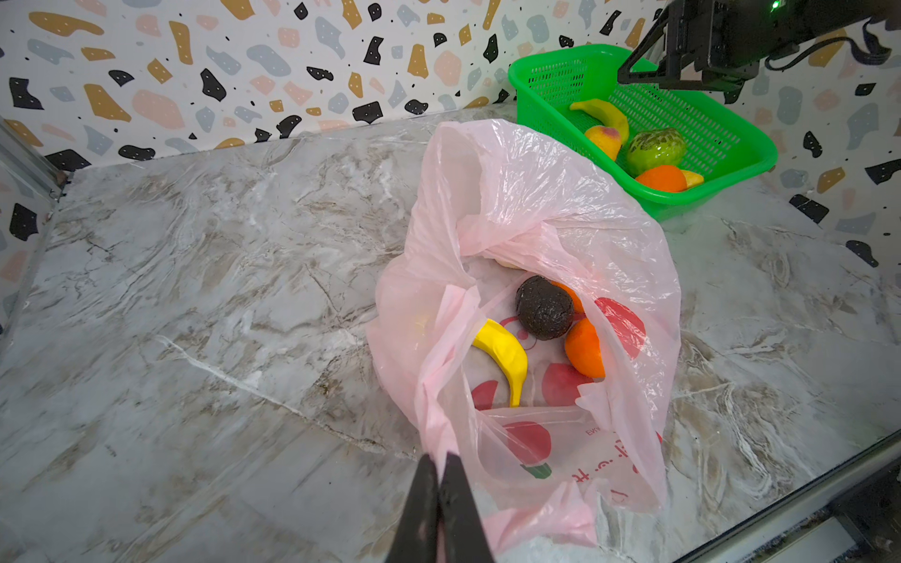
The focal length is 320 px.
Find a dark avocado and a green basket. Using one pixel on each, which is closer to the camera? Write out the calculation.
Dark avocado: at (545, 308), depth: about 35.7 cm
Green basket: at (555, 79), depth: about 59.6 cm
Comparison: 35.7 < 59.6
Closer to the camera: dark avocado
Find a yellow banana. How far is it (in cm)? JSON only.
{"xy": [495, 341], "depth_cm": 34.6}
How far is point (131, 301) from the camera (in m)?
0.39
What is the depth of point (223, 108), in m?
0.54
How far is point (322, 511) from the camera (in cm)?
28.7
